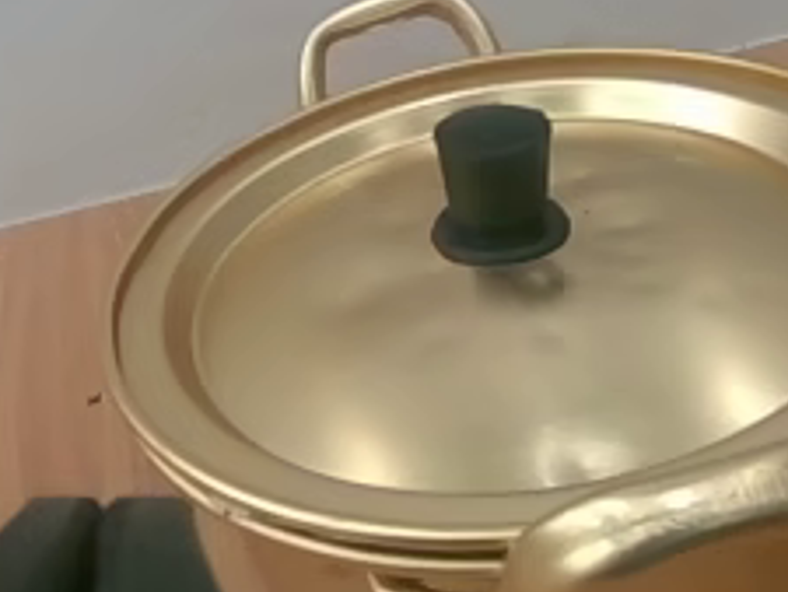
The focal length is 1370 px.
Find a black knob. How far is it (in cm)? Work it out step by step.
Position in the image: (499, 183)
Opposite edges: (500, 106), (500, 264)
Size in the image = 264 − 106 = 158 px
Actual size ≈ 3.1 cm
Depth = focal length × actual size / size in the image = 1370 × 3.1 / 158 = 26.9 cm
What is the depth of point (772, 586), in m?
0.236
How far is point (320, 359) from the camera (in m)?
0.261
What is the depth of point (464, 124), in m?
0.269
